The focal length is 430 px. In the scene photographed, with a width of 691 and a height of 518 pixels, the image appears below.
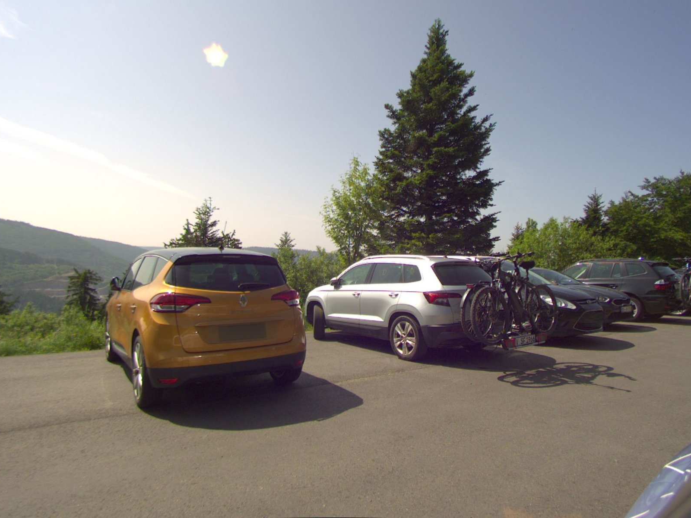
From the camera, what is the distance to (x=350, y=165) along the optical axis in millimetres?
12001

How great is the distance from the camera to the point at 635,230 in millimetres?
37470

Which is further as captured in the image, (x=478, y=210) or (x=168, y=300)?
(x=478, y=210)

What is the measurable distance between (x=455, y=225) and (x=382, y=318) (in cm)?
1379

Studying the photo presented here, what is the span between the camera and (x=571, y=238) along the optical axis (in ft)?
113

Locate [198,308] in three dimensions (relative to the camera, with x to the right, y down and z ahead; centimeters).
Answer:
(-143, 46, 414)

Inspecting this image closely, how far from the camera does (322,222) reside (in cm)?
1264

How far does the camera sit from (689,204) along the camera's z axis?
3379 cm

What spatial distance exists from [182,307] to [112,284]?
2411 mm

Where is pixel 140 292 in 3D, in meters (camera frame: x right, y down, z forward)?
(-2.32, 0.37, 4.78)

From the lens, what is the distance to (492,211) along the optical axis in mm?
18380

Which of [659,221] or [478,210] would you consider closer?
[478,210]

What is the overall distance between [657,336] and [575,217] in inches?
1316

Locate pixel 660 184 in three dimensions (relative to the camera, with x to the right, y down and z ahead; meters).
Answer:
(25.45, -5.80, 35.32)

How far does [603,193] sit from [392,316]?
125 ft

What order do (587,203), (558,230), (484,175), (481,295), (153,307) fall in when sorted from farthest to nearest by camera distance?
(587,203), (558,230), (484,175), (481,295), (153,307)

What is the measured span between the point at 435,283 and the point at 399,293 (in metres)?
0.71

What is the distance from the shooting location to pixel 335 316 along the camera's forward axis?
8.12m

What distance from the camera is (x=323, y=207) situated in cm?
1251

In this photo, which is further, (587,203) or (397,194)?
(587,203)

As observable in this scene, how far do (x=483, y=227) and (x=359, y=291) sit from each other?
1084 cm

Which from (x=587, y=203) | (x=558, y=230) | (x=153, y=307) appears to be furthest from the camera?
(x=587, y=203)

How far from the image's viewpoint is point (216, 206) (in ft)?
72.7
